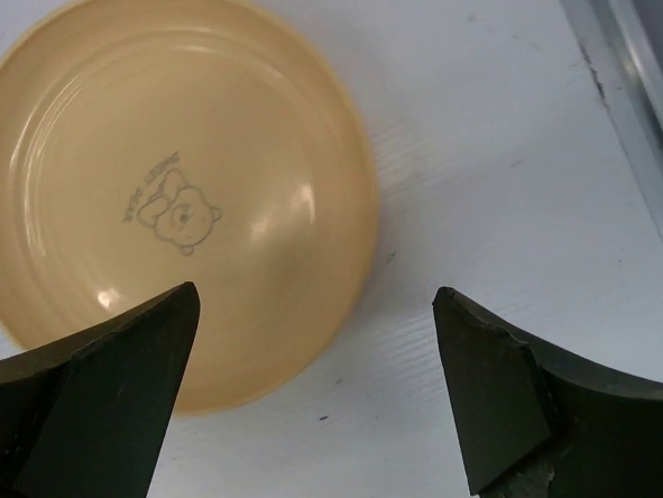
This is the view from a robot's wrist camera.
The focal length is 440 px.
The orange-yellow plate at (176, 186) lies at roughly 228 millimeters from the camera.
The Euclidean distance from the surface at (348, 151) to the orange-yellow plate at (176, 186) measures 91 millimeters.
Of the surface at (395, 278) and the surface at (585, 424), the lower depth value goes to the surface at (585, 424).
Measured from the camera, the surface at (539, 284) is 220 millimeters away.
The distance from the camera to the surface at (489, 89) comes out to 214 millimeters.
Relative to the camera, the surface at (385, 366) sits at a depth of 228 millimeters.
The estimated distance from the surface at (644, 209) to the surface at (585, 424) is 198 millimeters.
